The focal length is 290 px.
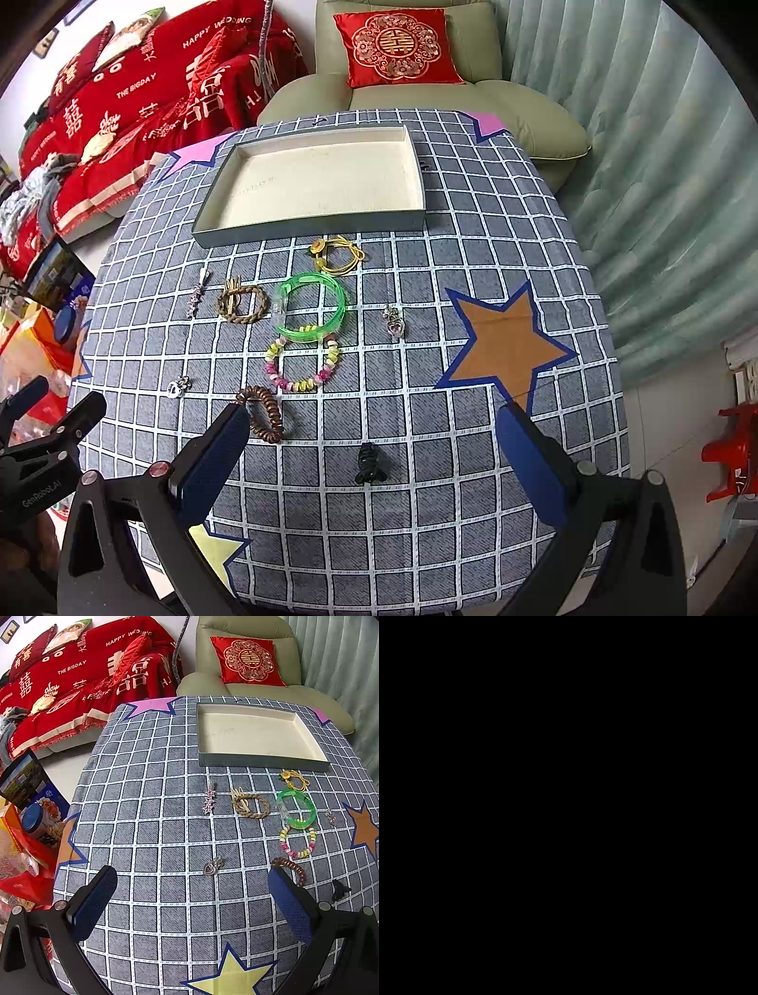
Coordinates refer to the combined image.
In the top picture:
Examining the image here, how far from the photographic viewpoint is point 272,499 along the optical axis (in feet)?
0.72

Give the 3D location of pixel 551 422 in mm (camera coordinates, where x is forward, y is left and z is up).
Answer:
(235, -176, -97)

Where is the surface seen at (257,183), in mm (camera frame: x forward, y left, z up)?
(375, 171, 209)

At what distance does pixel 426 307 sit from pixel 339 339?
0.302 feet

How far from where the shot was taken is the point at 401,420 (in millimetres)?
245

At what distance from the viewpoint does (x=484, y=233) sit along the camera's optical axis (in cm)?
32.5

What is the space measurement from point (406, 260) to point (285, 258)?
0.14 m

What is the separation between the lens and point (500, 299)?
28.9 centimetres

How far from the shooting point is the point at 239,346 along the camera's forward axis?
0.28m

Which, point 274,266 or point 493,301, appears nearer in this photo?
point 493,301

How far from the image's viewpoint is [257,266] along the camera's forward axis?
1.036 feet

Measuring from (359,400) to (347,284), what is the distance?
12.0 cm

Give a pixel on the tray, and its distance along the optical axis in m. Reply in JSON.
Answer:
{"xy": [304, 233], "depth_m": 0.323}

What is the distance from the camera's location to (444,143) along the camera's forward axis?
40.7 cm

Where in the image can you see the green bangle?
(312, 307)

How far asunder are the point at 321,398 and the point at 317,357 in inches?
1.62

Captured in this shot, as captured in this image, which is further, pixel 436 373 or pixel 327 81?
pixel 327 81

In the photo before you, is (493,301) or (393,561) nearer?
(393,561)

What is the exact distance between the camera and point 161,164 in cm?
45.0
